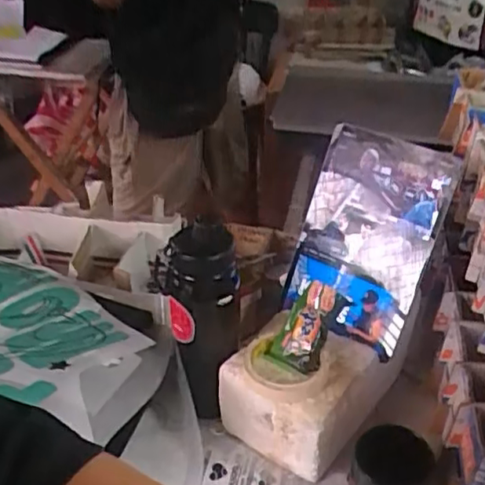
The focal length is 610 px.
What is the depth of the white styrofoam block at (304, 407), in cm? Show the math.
Opposite edges: (410, 325), (299, 476)
True size ~ 22.6 cm
Size in the image = sqrt((410 - 299)**2 + (476 - 325)**2) = 187 px
Depth = focal length * true size / size in the image = 610 * 22.6 / 187 = 73.7 cm
